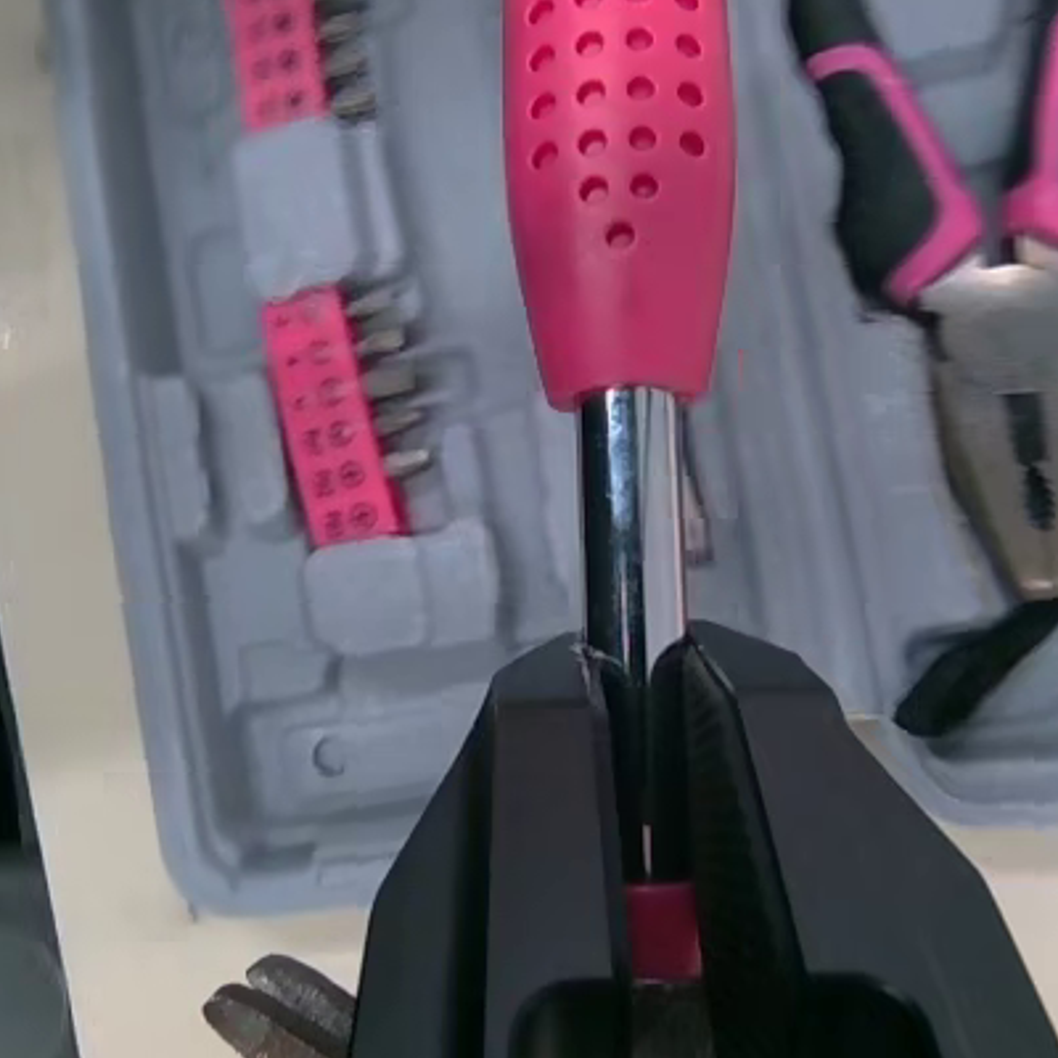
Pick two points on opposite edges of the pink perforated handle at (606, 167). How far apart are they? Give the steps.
Real size ≈ 2.2 cm
Endpoints: (506, 167), (731, 167)
Apparent size = 731 − 506 = 225 px
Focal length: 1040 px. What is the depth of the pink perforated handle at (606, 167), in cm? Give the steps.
Distance from the camera = focal length × real size ÷ apparent size = 1040 × 2.2 ÷ 225 = 10.2 cm
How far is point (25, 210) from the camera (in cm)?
21.9
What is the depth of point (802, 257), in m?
0.18
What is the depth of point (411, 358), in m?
0.19
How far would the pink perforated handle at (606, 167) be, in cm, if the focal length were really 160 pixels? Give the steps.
Distance from the camera = focal length × real size ÷ apparent size = 160 × 2.2 ÷ 225 = 1.6 cm
